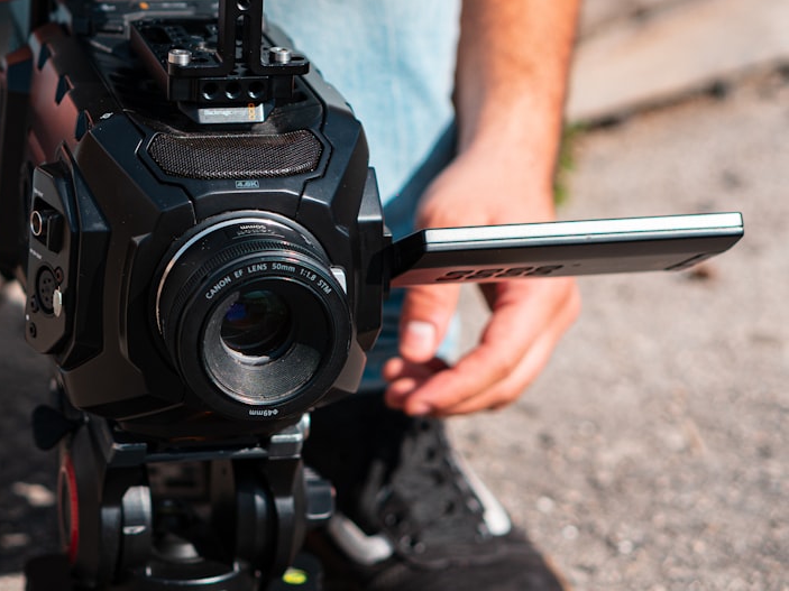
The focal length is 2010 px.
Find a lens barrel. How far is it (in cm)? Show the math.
Location: (254, 316)
Opposite edges: (210, 224), (297, 408)
Apparent size = √((297 − 210)² + (408 − 224)²) = 204 px
Actual size ≈ 7.6 cm
Depth = focal length × actual size / apparent size = 2010 × 7.6 / 204 = 74.9 cm
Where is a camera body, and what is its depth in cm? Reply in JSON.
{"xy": [181, 169], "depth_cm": 75.7}
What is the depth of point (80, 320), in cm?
76.5
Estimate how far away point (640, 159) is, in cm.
163.8
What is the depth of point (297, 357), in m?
0.762
